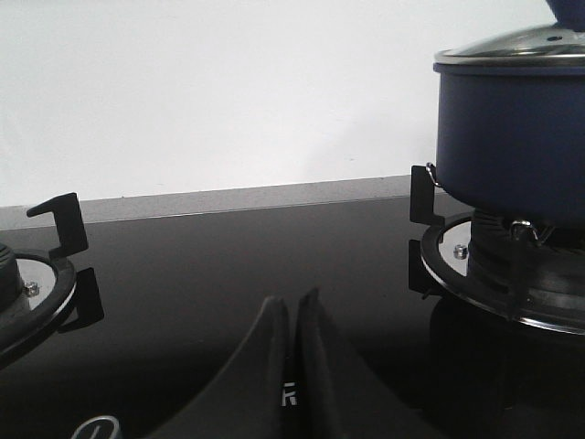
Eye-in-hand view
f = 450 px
So how far away from us is the spot at (323, 183) in this picture?
A: 39.5 in B: 12.5 in C: 22.2 in
C

What depth would a depth sensor at the camera report for the spot at (464, 192)?
A: 2.7 in B: 11.1 in C: 22.4 in D: 5.5 in
B

I'd like the distance from the camera to the spot at (498, 312).
A: 10.6 in B: 20.3 in
A

Tell me how far into the scene the spot at (334, 74) sits, measured from the camera.
A: 11.2 in B: 39.1 in C: 21.0 in D: 72.9 in
C

How far away does the spot at (351, 46) sit from the point where this was shot?
A: 20.6 in B: 4.6 in C: 9.8 in D: 2.2 in
A

Estimate the real-world distance between the spot at (334, 74) and the spot at (507, 409).
A: 8.3 in B: 16.0 in
B

Has the spot at (209, 132) got more than 10 in of space between it and the camera?
A: Yes B: No
A

